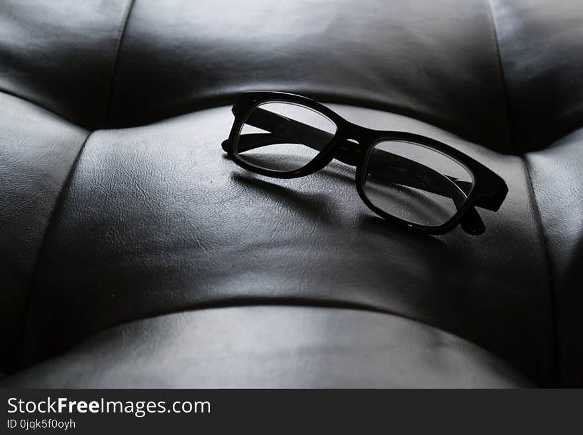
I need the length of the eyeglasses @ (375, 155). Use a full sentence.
At full length, the eyeglasses @ (375, 155) measures close to 5.2 inches.
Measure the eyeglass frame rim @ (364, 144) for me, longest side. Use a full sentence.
The longest measurement of the eyeglass frame rim @ (364, 144) is around 5.3 inches.
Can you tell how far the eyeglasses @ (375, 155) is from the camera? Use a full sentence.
The distance from the camera to the eyeglasses @ (375, 155) is 20.0 inches.
